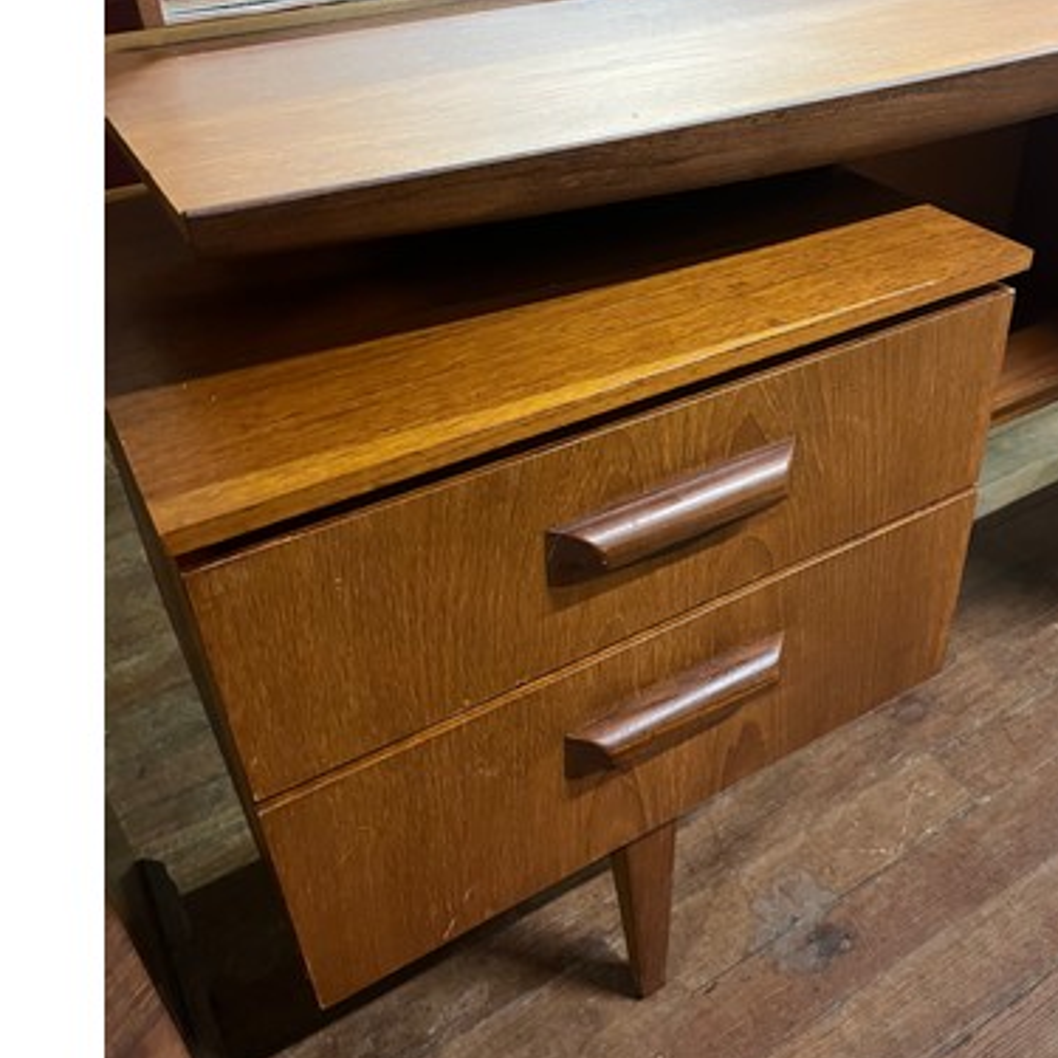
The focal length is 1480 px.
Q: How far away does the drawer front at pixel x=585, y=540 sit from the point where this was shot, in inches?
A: 25.8 in
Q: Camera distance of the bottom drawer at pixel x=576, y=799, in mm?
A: 750 mm
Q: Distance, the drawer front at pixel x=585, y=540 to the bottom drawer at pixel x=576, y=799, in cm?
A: 16.7 cm
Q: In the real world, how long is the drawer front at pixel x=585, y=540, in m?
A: 0.376 m
